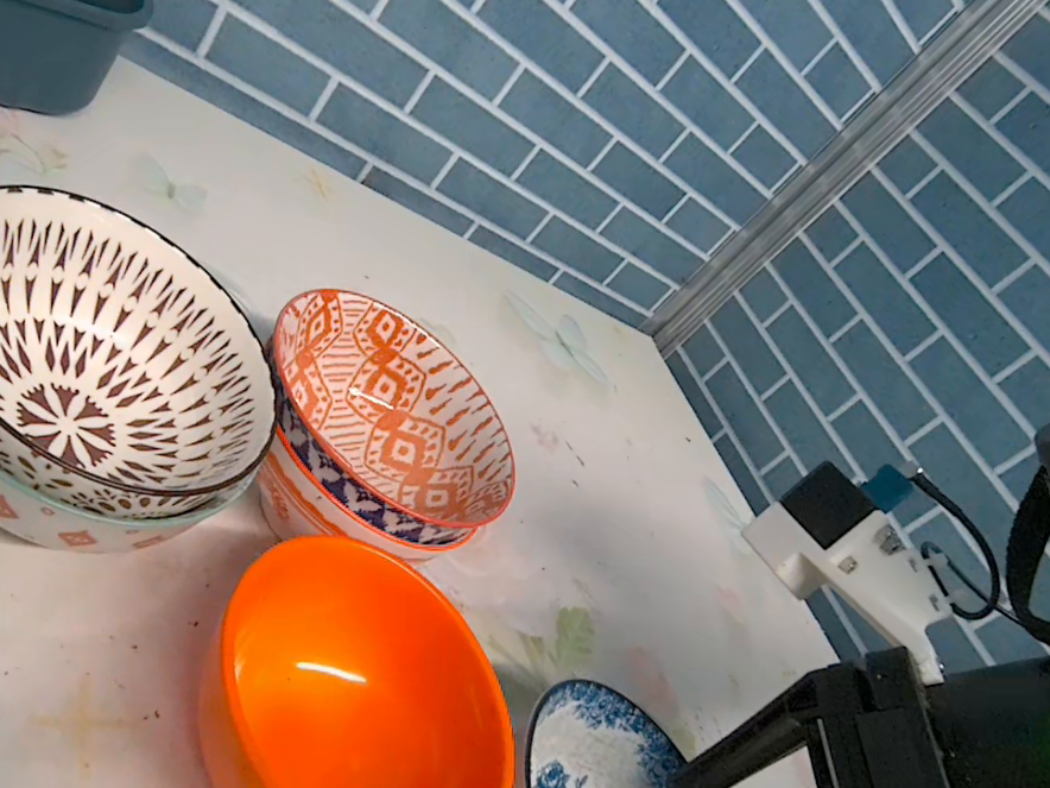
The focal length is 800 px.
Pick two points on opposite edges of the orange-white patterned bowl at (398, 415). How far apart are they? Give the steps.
Real size: about 12.1 cm
Edges: (283, 312), (506, 506)
Size in pixels = sqrt((506 - 283)^2 + (506 - 312)^2) = 296 px
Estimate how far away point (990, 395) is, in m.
0.689
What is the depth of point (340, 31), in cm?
57.1
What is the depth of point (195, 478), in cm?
27.6
